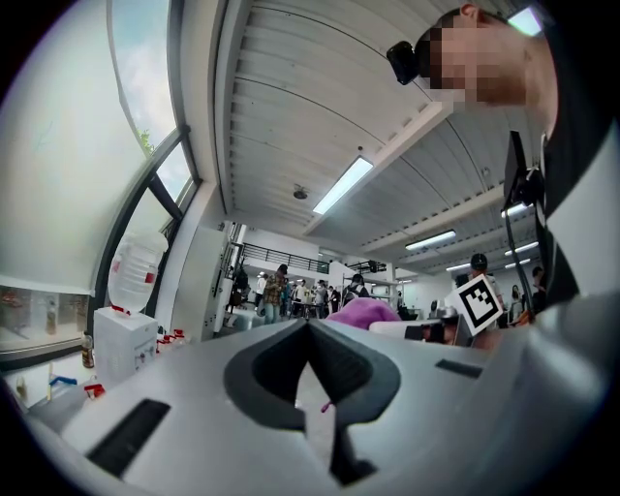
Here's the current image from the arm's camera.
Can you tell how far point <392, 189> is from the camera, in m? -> 2.03m
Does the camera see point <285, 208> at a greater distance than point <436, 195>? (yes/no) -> Yes
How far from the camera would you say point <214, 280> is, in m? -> 1.75m
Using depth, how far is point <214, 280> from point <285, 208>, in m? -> 1.92m
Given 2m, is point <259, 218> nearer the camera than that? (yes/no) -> No
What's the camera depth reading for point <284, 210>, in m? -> 3.06m
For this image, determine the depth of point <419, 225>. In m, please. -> 2.71m
